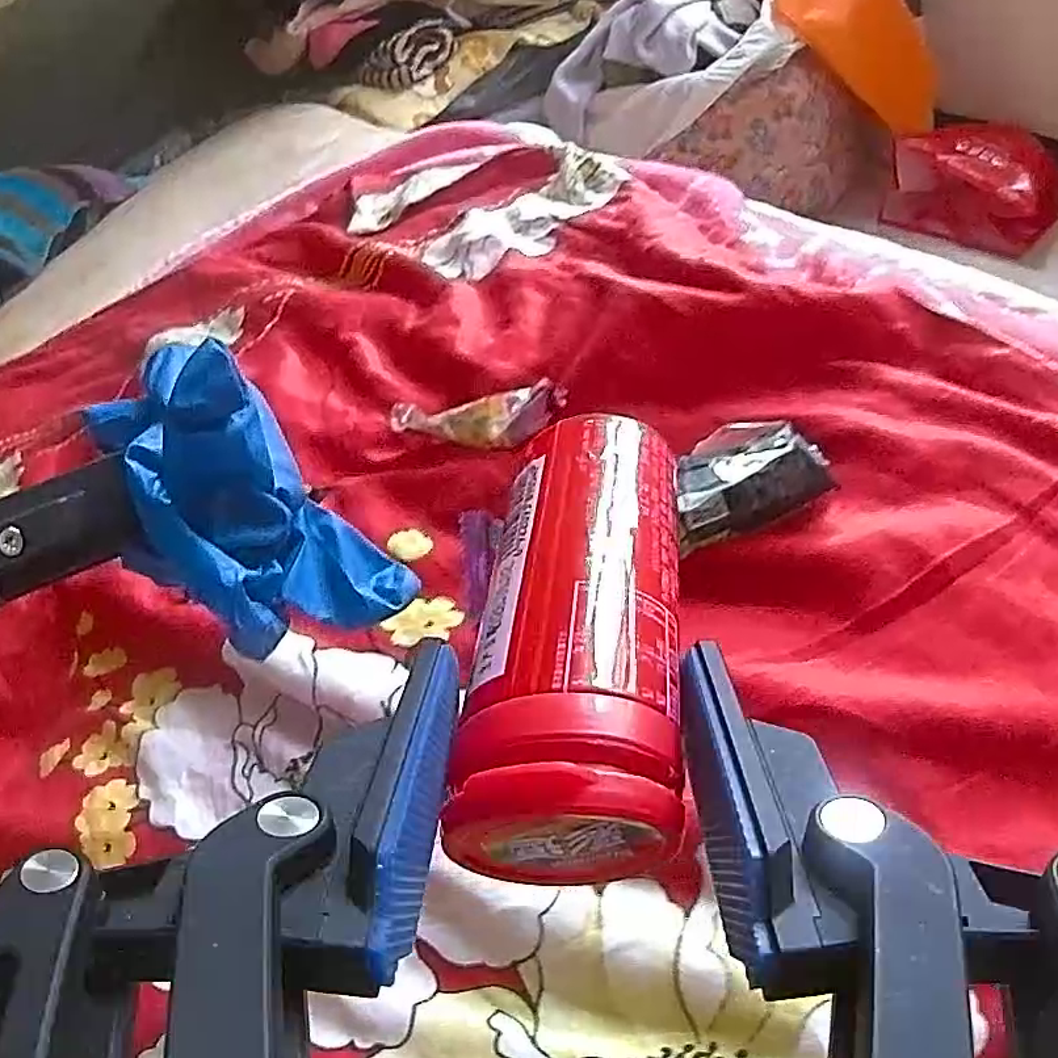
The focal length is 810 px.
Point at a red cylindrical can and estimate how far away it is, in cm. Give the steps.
Location: (576, 628)
Edge pixels: (474, 652), (683, 647)
Size in pixels = √((683 − 474)² + (652 − 647)²) = 209 px
Real size ≈ 3.2 cm
Depth = focal length × real size ÷ size in pixels = 810 × 3.2 ÷ 209 = 12.4 cm
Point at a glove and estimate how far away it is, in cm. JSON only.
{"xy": [235, 496], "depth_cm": 13.6}
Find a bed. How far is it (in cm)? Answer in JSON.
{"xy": [706, 326], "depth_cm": 34.5}
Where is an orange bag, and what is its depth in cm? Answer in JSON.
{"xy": [852, 24], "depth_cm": 122.3}
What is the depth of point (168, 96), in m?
1.753
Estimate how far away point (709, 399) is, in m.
0.338
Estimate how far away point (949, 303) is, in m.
0.336
